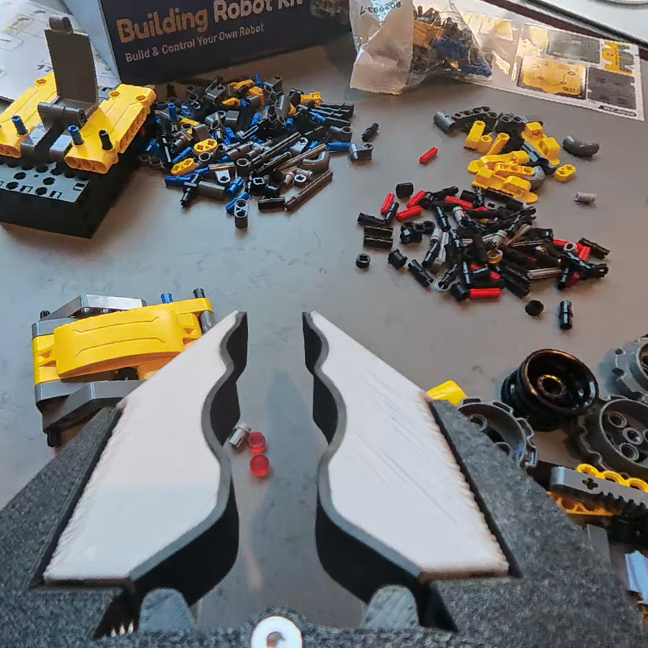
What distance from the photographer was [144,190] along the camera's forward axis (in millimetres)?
263

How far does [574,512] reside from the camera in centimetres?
16.9

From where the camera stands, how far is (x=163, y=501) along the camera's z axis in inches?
2.69

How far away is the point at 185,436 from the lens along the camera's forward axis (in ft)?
0.271

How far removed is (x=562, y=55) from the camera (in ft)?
1.368

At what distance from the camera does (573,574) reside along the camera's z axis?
0.211ft

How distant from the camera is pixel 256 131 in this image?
29.5 centimetres

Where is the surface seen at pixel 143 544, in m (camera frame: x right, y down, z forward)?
(-0.028, 0.034, 0.061)

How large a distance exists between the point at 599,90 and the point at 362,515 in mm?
430

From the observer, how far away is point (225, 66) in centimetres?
35.3

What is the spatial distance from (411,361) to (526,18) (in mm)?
408

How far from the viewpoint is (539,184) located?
11.80 inches

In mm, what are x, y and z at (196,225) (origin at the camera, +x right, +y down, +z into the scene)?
(-75, -54, 251)

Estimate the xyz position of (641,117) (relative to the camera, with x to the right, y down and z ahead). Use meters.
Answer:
(0.228, -0.147, 0.366)
